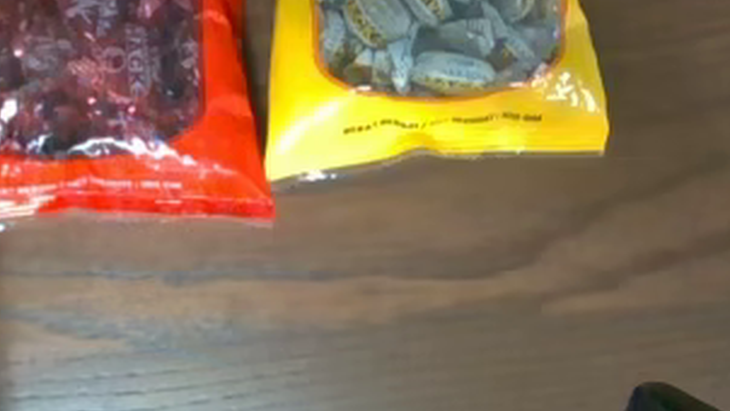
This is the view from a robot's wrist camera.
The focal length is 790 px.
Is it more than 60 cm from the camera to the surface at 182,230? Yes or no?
No.
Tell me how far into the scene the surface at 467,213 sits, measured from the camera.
The scene depth at the surface at 467,213 is 27.4 cm.
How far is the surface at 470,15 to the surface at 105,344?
From the surface at 470,15 to the surface at 105,344 it is 16.0 cm.
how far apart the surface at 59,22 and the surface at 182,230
Measured point to point, the surface at 59,22 and the surface at 182,230 are 8.0 cm apart.
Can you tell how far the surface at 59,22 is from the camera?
Relative to the camera, the surface at 59,22 sits at a depth of 22.8 cm.
